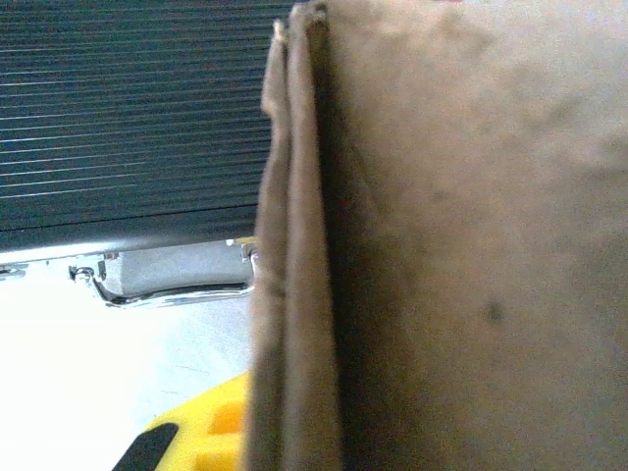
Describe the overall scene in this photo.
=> A brown, cardboard-like surface with a worn edge fills the right side of this close-up view. On the left is a dark ribbed item above a pale, brightly lit area with a shiny metal fitting. Part of a yellow, orange and black object shows at the bottom.
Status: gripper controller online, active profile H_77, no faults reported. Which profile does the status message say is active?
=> H_77
What distance is the surface at (x=224, y=313) from the camera at? Don't use digits.
=> Twenty-five centimetres.
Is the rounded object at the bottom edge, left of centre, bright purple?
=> No, it is mainly yellow, with orange and black parts.
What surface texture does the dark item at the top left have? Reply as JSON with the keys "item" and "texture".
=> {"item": "dark item at the top left", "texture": "parallel ridges"}
Distance of the metal clasp seen at (x=175, y=293) from the lens? Don't use digits.
=> Twenty-three centimetres.
